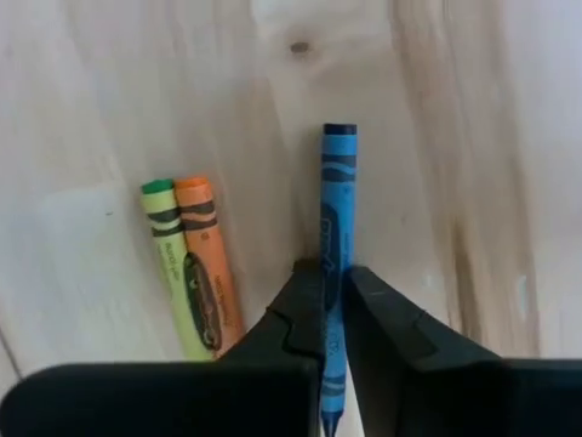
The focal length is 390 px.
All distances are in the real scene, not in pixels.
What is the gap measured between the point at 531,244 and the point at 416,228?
0.106 feet

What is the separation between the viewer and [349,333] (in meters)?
0.09

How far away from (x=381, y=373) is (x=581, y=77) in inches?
3.41

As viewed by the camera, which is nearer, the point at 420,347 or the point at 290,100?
the point at 420,347

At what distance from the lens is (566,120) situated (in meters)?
0.10

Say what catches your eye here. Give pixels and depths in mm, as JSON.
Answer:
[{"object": "yellow-green crayon", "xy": [172, 261], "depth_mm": 101}, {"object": "blue crayon", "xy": [336, 194], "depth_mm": 96}, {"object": "orange crayon", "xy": [209, 261], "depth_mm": 101}]

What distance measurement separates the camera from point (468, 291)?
10.8 cm

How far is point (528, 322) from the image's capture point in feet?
0.36

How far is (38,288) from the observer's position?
0.369 feet

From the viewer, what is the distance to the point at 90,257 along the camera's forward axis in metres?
0.11

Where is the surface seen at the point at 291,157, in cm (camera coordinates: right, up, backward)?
(0.0, 1.6, -10.1)

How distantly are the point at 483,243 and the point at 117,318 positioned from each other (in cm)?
10.5

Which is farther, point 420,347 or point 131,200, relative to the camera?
point 131,200

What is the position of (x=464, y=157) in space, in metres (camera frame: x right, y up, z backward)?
(0.045, 0.016, -0.099)

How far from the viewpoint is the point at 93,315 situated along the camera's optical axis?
4.48 inches

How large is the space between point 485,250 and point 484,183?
0.02 m

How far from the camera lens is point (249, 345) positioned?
0.207 feet
